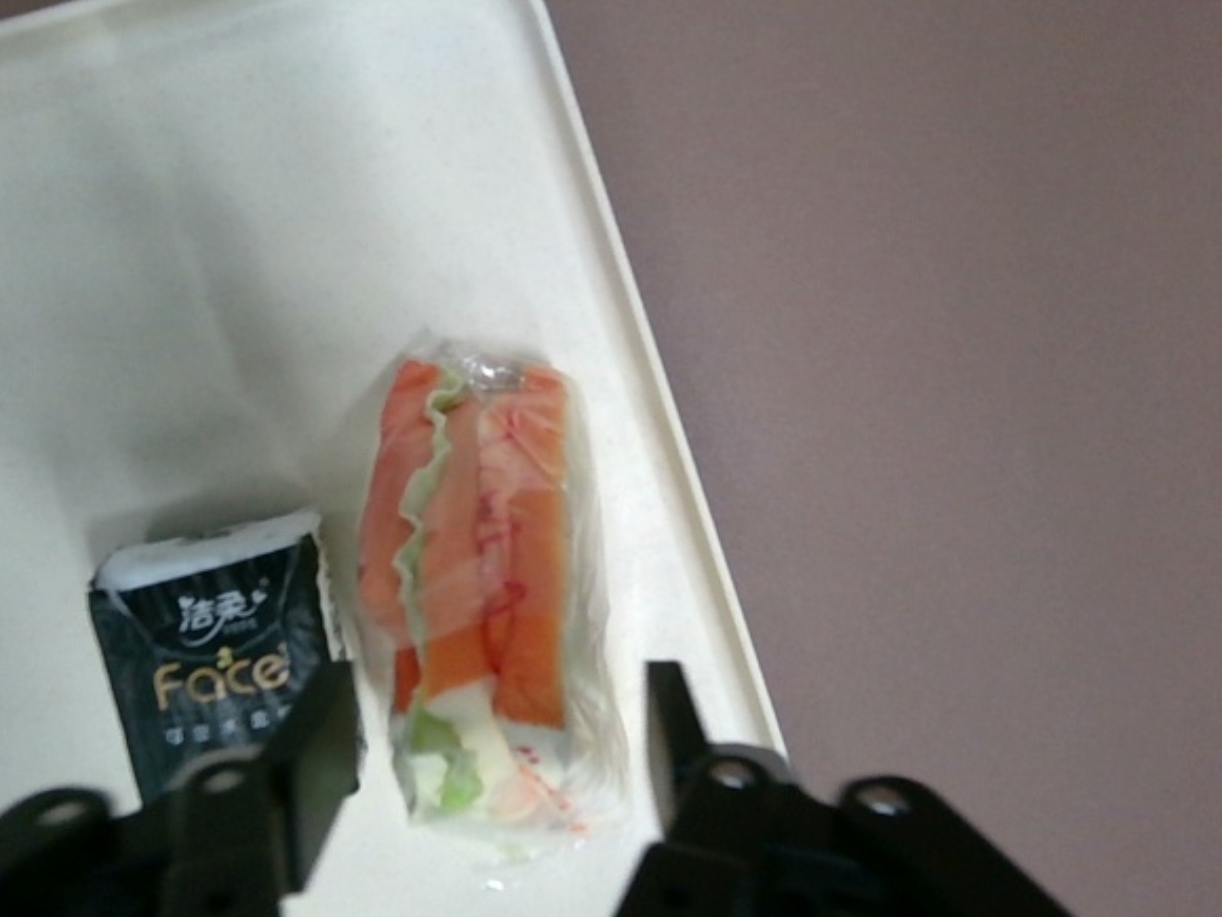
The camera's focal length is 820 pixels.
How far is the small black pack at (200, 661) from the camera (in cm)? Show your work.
Real span ≈ 5.3 cm
Edges: (110, 680), (327, 635)
Apparent span = √((327 − 110)² + (680 − 635)²) = 222 px
Depth = focal length × real span / apparent span = 820 × 5.3 / 222 = 19.6 cm
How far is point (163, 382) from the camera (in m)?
0.217
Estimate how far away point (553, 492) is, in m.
0.191
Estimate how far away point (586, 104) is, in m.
0.230
